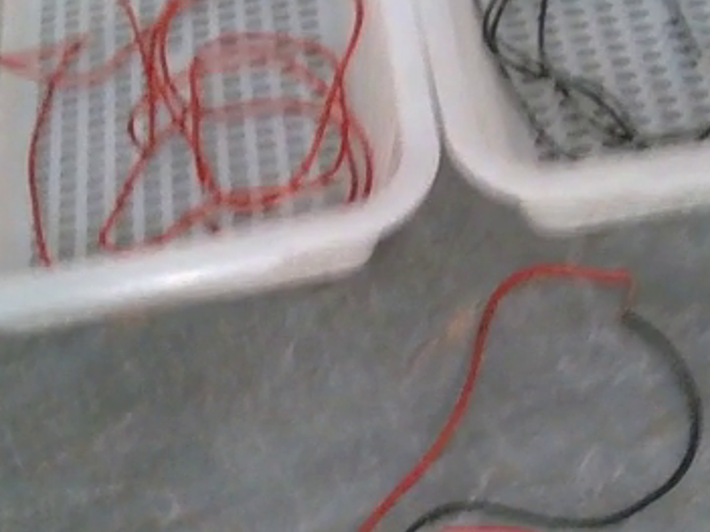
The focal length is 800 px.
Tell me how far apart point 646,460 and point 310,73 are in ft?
0.87

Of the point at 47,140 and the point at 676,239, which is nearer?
the point at 676,239

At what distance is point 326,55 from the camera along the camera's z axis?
446mm

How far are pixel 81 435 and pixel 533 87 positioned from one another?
285 mm

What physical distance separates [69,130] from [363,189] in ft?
0.58

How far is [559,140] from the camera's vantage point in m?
0.40

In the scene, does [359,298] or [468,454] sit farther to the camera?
[359,298]

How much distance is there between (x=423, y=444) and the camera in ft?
1.15

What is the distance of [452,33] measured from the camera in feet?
1.05

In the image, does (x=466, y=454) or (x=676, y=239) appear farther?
(x=676, y=239)

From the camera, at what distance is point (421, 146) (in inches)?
11.63

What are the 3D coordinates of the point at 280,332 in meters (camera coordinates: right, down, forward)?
(-0.036, 0.033, 0.387)

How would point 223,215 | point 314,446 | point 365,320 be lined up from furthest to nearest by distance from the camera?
1. point 223,215
2. point 365,320
3. point 314,446

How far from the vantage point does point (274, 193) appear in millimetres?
413

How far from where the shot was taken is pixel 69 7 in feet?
1.63

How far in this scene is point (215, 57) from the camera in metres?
0.46

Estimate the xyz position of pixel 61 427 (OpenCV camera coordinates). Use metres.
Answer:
(-0.141, 0.078, 0.384)

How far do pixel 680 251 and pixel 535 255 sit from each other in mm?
68

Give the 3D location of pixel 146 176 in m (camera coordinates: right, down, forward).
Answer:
(-0.111, -0.047, 0.431)

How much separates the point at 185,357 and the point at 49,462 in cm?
8.0

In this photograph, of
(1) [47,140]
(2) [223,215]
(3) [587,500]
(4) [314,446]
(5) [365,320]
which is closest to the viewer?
(3) [587,500]

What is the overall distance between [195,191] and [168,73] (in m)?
0.08

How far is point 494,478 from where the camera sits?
34.0 cm
